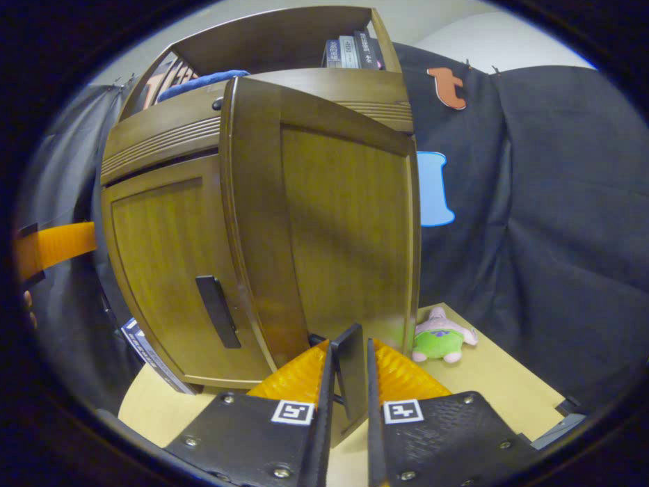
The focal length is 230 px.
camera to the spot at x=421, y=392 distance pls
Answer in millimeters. 71
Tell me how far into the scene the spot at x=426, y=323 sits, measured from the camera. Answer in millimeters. 581
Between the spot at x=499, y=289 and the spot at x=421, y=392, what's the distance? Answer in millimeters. 1184
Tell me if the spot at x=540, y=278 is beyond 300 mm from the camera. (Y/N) Y.
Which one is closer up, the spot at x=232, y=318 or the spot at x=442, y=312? spot at x=232, y=318
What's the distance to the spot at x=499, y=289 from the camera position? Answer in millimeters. 870
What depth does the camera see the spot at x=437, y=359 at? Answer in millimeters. 492
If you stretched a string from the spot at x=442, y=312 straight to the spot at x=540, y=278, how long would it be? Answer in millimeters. 548
